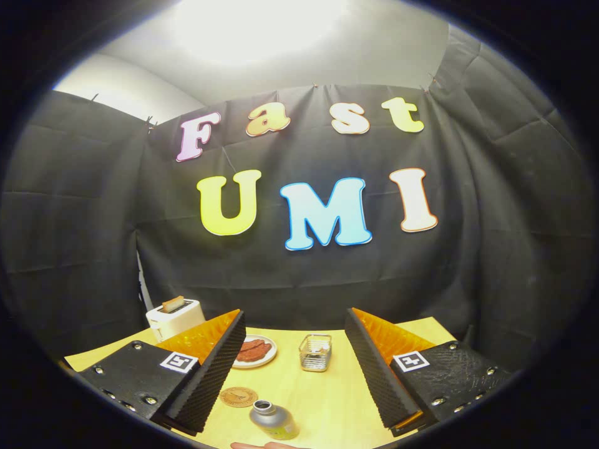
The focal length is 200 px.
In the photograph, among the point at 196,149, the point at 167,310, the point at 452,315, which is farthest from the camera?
the point at 196,149

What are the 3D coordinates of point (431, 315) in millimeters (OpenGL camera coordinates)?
(563, -432, -649)

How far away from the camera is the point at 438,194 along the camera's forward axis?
2.299 ft

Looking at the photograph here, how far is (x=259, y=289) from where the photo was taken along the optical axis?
77.7 centimetres

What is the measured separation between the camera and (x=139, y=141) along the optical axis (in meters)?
0.951

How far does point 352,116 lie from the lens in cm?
79.9

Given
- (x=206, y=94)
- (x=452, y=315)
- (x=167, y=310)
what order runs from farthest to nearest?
(x=206, y=94) → (x=452, y=315) → (x=167, y=310)

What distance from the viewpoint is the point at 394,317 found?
0.680 meters

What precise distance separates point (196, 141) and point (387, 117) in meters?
0.971

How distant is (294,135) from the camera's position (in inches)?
32.52

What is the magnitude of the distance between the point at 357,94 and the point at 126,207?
147.6 cm

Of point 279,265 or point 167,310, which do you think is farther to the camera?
point 279,265

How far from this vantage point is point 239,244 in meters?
0.808

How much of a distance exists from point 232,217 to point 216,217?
0.245 feet

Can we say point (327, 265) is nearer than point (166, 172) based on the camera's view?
Yes

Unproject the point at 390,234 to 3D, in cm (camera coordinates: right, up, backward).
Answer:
(34.7, -3.9, -72.1)

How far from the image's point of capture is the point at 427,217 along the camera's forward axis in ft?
2.296

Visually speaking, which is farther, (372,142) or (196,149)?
(196,149)

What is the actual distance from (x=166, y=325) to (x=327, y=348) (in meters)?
0.473

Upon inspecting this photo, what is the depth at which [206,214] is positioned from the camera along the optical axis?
33.11 inches

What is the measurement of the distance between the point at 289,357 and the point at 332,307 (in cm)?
32.3

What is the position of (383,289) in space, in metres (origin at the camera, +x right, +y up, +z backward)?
(0.324, -0.281, -0.702)

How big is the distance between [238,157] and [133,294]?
42.47 inches
